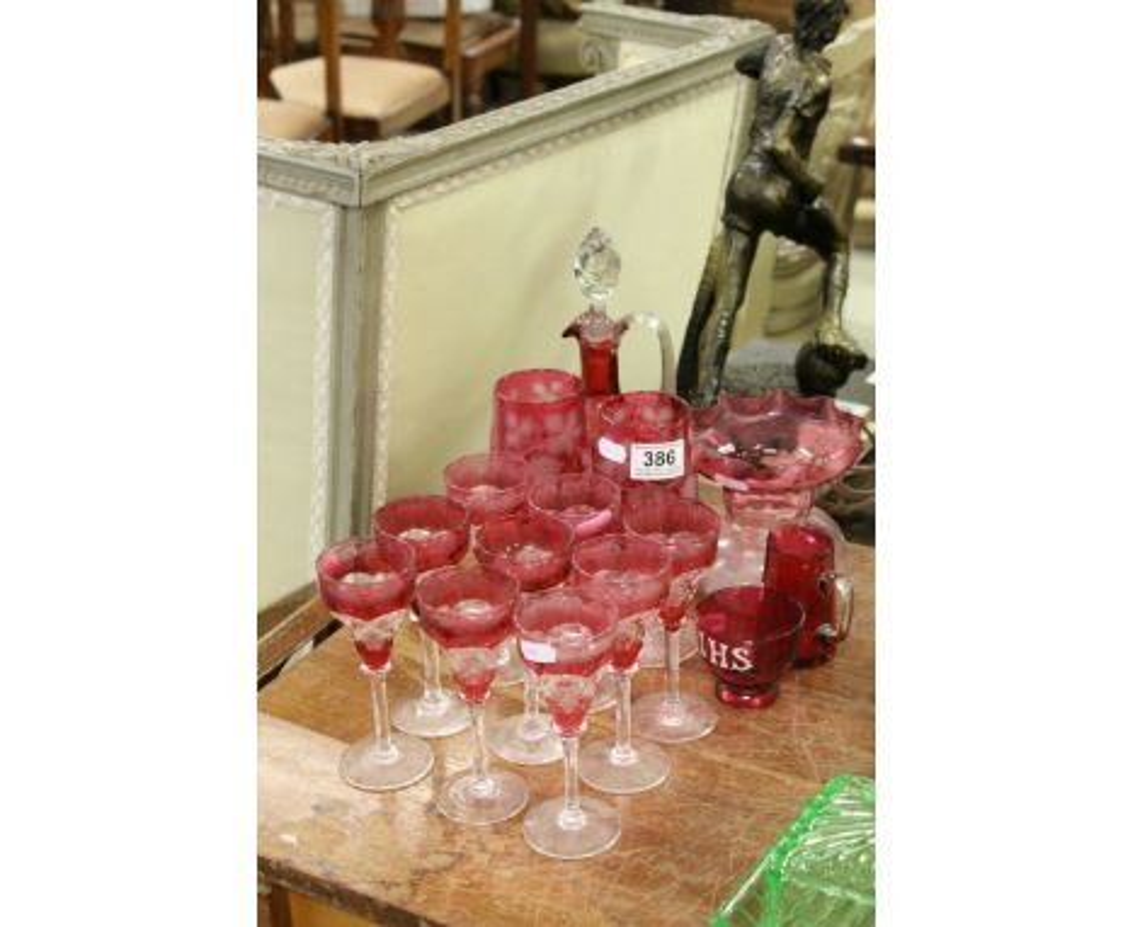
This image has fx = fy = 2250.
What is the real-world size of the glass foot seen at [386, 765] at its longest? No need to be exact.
50 mm.
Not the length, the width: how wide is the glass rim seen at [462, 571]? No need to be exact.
51 mm.
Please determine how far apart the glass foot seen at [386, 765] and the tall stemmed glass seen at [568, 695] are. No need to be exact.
139 mm.
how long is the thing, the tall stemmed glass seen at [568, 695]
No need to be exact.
137 mm.
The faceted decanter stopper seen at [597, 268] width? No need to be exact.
29 mm.
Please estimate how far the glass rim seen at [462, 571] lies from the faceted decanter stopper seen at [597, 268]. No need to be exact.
294 mm.
